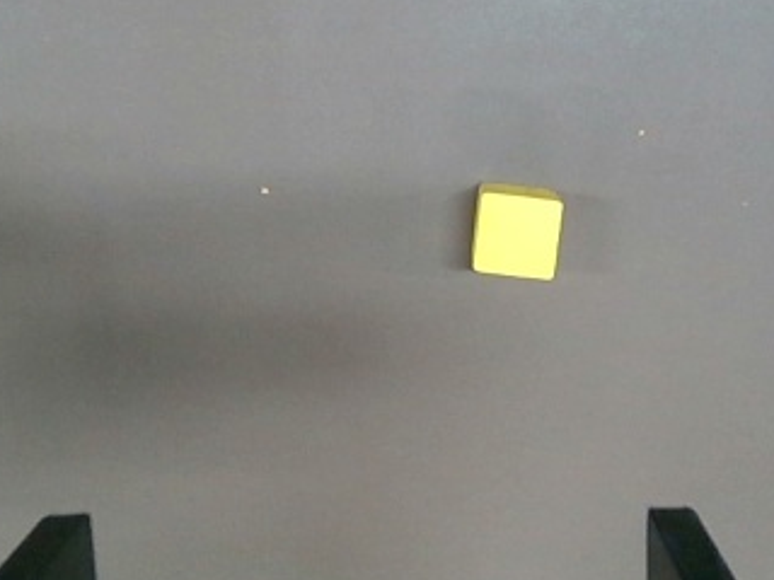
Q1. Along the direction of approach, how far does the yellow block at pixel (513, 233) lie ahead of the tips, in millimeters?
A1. 405 mm

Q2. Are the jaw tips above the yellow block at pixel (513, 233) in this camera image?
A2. no

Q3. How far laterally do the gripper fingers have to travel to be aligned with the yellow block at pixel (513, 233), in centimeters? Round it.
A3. 6 cm to the right

